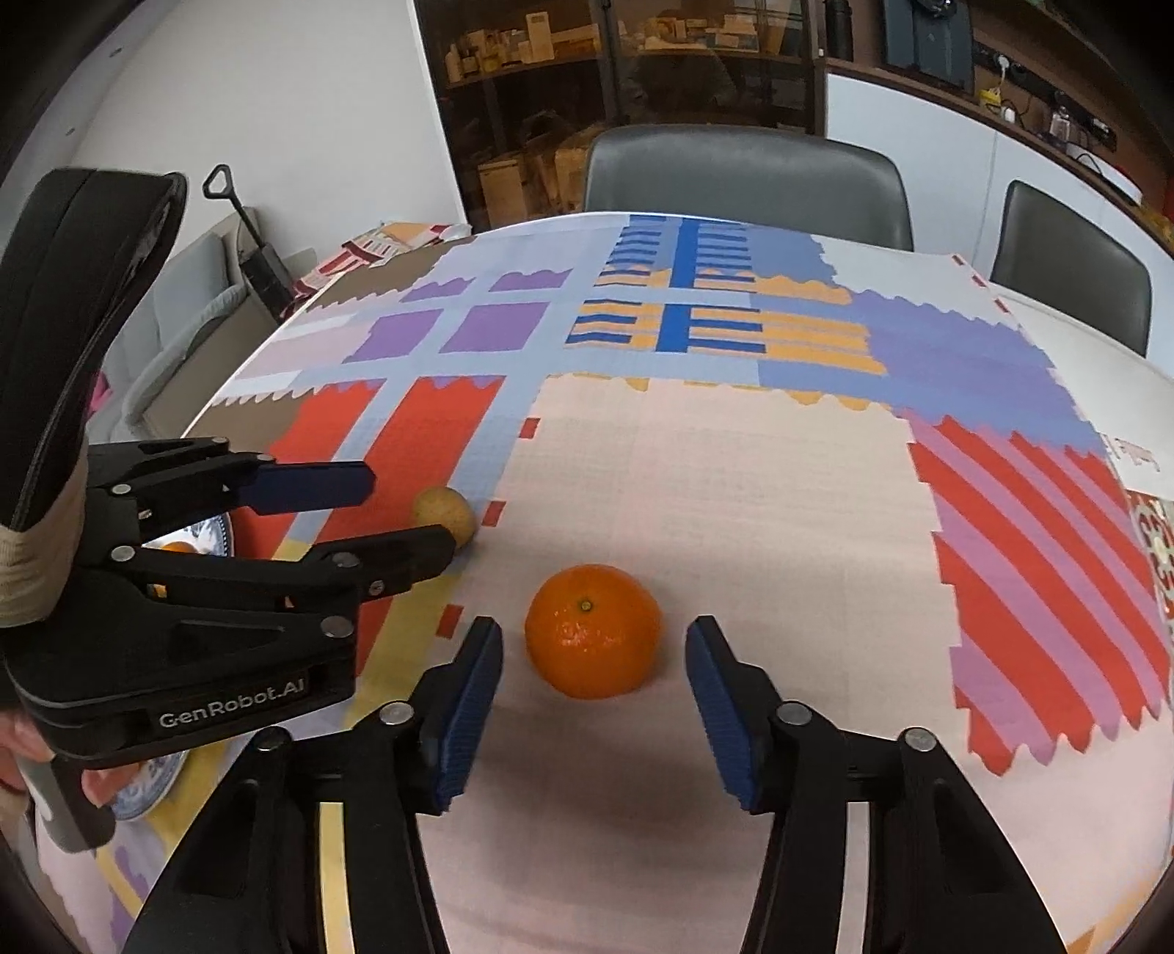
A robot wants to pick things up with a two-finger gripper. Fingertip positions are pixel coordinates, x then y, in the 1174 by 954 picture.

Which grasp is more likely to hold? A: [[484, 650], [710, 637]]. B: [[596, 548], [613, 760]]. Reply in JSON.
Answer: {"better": "B", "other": "blocked"}

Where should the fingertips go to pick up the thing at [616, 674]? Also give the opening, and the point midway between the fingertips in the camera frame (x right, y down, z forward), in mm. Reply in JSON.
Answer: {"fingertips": [[577, 552], [615, 759]], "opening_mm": 71, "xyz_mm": [0, 43, 134]}

